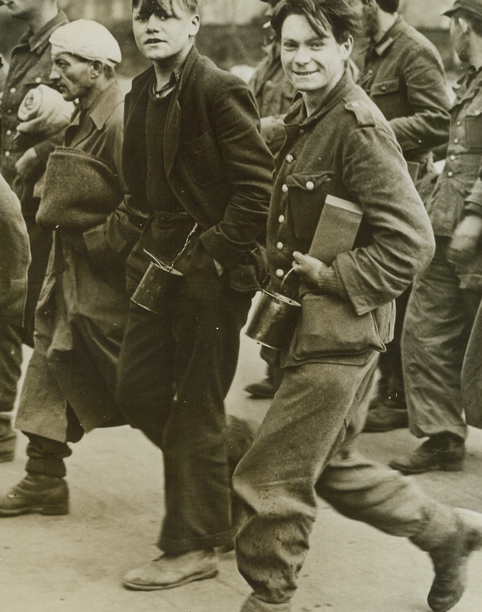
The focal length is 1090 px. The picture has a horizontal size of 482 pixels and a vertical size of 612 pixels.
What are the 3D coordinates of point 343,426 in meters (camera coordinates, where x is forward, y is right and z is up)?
(3.53, 0.33, -0.39)

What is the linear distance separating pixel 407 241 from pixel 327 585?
1376 mm

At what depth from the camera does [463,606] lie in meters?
3.95

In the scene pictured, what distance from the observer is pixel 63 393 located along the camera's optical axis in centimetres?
437

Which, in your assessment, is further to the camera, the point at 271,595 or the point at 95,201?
the point at 95,201

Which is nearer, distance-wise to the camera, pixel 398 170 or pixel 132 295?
pixel 398 170

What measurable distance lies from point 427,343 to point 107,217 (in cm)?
144

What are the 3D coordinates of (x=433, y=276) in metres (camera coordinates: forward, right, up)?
(4.47, 0.78, 0.12)

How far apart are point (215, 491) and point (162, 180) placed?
116cm

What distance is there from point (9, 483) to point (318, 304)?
1.61 meters

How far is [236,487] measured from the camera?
3.58 m

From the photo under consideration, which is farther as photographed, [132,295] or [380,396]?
[380,396]

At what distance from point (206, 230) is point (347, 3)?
913 mm

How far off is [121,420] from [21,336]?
617mm

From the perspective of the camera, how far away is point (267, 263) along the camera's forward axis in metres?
3.77

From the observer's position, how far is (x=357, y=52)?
13.8ft

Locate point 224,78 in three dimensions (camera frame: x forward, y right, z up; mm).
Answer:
(3821, -58, 790)

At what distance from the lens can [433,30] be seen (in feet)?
13.6

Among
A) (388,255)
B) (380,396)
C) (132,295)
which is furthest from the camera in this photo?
(380,396)

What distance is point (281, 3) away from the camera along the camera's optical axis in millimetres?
3517

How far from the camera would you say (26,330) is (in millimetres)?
4511

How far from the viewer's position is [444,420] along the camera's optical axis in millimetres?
4493

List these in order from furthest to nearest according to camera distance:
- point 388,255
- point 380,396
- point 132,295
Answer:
point 380,396, point 132,295, point 388,255
